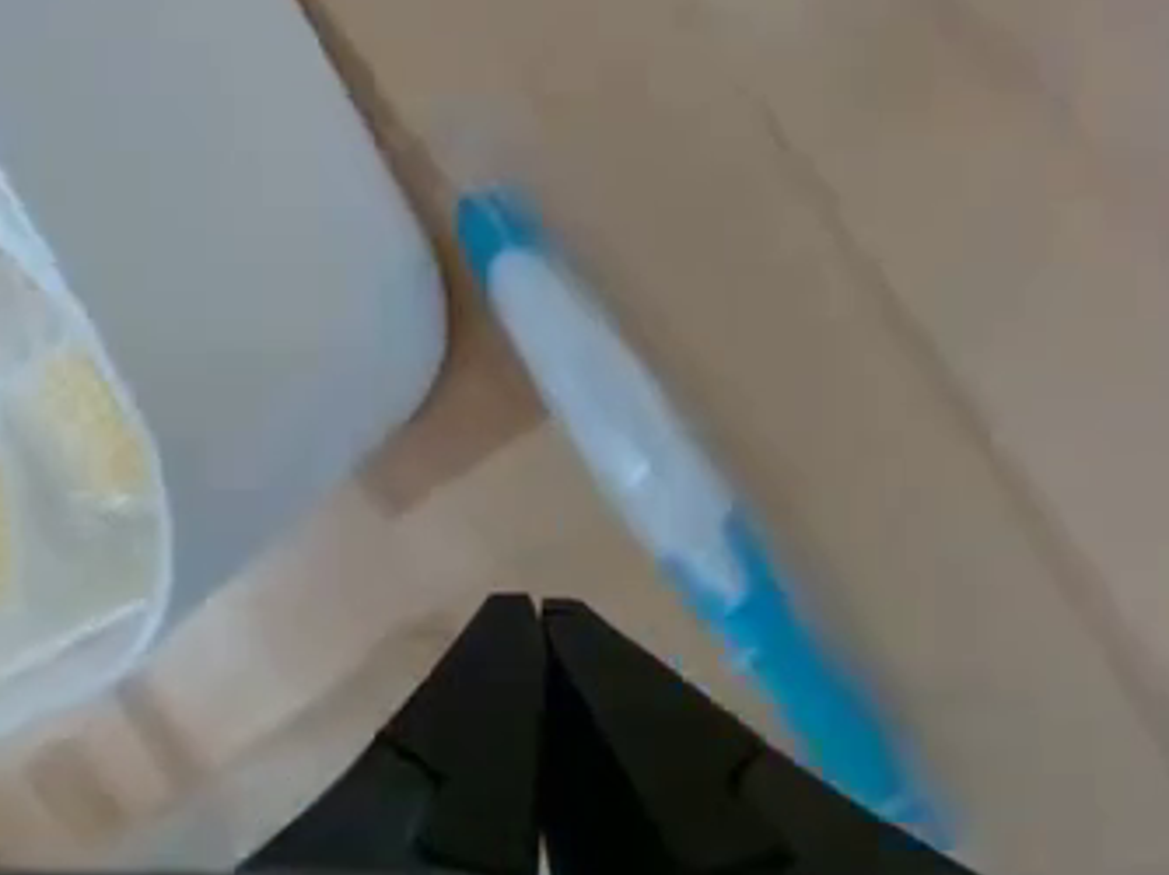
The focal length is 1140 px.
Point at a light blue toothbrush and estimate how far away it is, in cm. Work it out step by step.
Location: (684, 530)
Edge pixels: (657, 555), (736, 498)
Size in the image = sqrt((736 - 657)^2 + (555 - 498)^2) = 97 px
Real size: about 1.5 cm
Depth = focal length * real size / size in the image = 1140 * 1.5 / 97 = 17.6 cm
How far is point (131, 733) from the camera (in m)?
0.245
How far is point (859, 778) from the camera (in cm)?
16.8
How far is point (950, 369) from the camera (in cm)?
14.8
